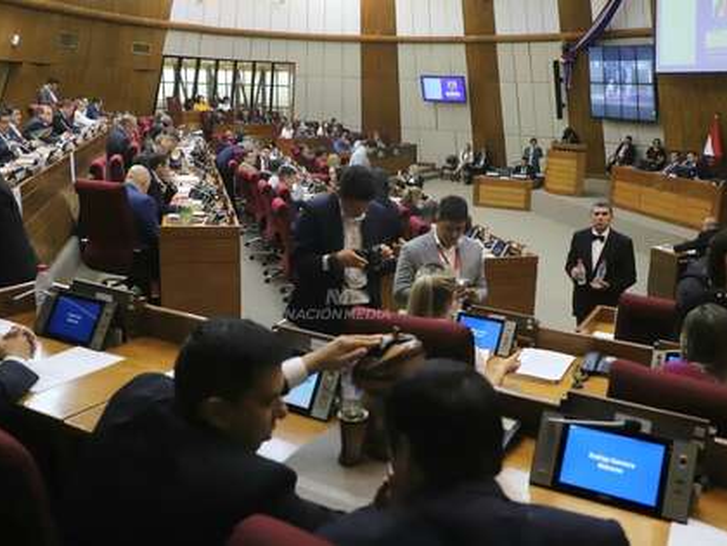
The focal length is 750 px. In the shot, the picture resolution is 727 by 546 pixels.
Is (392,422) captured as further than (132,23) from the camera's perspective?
No

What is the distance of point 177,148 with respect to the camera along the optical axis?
1089 centimetres

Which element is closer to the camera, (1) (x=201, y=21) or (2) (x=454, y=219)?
(2) (x=454, y=219)

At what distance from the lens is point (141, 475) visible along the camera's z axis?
1.53 meters

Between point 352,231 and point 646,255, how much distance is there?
7365mm

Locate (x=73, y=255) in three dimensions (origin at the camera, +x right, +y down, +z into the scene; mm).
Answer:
(-2629, -157, 6963)

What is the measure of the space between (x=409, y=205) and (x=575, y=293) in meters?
3.12

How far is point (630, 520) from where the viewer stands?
6.03 feet

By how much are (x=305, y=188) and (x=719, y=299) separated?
644cm

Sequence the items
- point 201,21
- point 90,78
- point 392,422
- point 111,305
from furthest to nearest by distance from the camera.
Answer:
point 201,21
point 90,78
point 111,305
point 392,422

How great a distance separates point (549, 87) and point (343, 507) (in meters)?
15.9

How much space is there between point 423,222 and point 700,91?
7762 mm

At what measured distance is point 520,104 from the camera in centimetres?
1722

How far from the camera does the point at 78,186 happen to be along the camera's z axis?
554cm

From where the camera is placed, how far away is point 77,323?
10.2 feet

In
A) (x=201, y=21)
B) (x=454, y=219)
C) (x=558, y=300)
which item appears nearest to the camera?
(x=454, y=219)

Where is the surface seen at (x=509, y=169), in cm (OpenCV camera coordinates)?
(311, -221, 1579)

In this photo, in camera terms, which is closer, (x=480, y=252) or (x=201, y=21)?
(x=480, y=252)

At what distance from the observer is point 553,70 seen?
52.9ft

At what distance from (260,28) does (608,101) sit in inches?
370

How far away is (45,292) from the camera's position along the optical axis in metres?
3.22

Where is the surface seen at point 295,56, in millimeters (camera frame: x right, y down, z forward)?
(-1808, -5761, 20079)

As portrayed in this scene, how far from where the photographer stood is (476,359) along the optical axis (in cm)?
269
